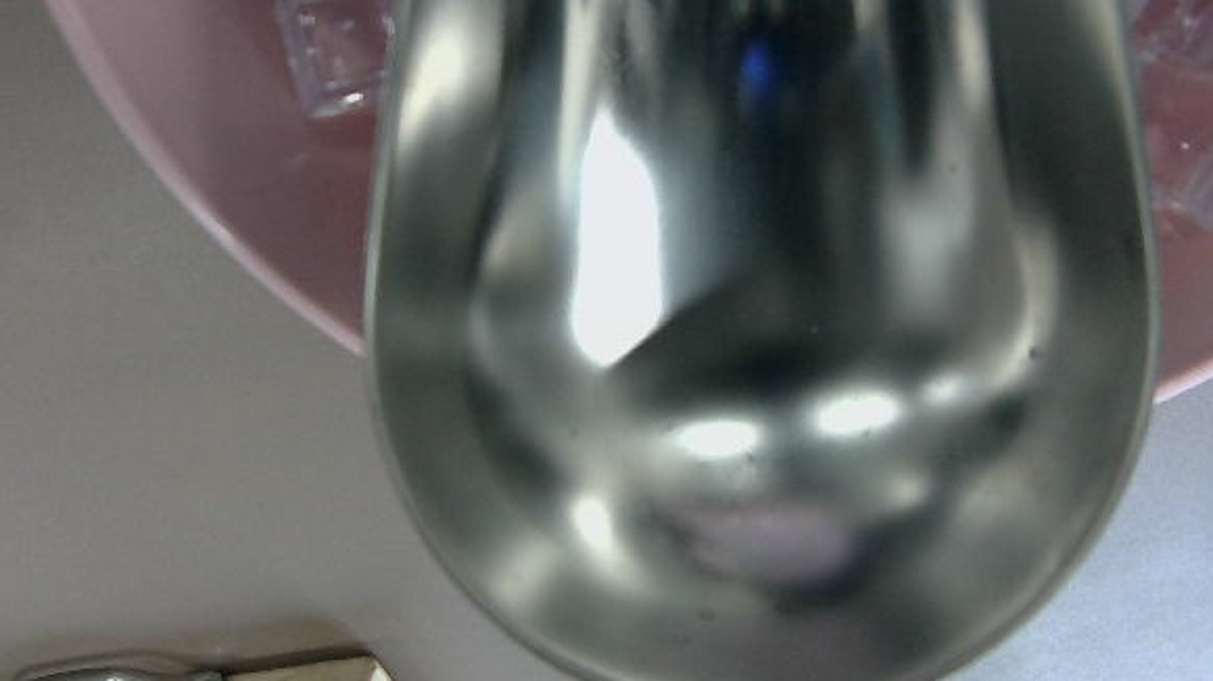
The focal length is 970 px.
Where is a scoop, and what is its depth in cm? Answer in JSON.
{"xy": [752, 272], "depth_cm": 13.6}
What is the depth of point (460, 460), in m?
0.129
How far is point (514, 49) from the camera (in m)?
0.125
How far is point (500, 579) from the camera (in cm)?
12.7
